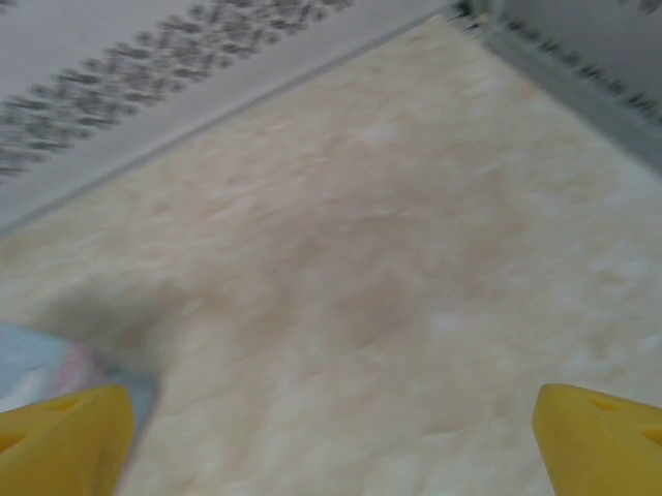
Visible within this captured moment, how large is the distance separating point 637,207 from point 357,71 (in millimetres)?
301

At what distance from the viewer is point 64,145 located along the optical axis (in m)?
0.456

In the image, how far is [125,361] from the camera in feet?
1.069

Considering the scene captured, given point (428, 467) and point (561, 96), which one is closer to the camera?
point (428, 467)

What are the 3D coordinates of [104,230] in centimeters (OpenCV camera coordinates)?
(-23.5, -2.2, 41.9)

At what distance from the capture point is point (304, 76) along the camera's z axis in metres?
0.471

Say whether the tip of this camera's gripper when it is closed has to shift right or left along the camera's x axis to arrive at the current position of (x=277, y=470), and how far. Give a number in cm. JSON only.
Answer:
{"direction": "left", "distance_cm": 3.4}

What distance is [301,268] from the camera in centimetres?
32.7

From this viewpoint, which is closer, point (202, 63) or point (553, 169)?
point (553, 169)

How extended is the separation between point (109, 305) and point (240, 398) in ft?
0.547

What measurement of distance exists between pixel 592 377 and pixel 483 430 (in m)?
0.069

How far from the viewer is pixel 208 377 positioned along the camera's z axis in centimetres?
29.8

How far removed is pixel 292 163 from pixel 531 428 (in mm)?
293

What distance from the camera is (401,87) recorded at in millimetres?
413

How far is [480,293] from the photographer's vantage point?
0.276m

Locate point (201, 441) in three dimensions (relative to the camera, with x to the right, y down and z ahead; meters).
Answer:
(-0.088, 0.128, 0.274)

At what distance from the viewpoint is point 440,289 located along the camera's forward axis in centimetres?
28.5

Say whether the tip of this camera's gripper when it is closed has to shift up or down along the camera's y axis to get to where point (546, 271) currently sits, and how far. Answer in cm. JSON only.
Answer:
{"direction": "up", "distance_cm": 2.3}

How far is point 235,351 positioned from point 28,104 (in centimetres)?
34.8

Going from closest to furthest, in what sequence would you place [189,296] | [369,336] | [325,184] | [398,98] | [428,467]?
[428,467]
[369,336]
[189,296]
[325,184]
[398,98]

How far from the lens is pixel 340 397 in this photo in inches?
10.41

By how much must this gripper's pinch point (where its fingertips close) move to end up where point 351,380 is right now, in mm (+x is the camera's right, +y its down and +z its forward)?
(13, 50, 175)

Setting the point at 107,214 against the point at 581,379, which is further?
the point at 107,214

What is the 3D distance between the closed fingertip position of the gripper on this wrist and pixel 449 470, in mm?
172

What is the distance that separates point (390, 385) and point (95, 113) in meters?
0.424

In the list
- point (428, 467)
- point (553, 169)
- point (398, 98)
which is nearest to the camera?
point (428, 467)

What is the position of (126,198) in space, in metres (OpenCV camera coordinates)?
(-0.222, -0.058, 0.438)
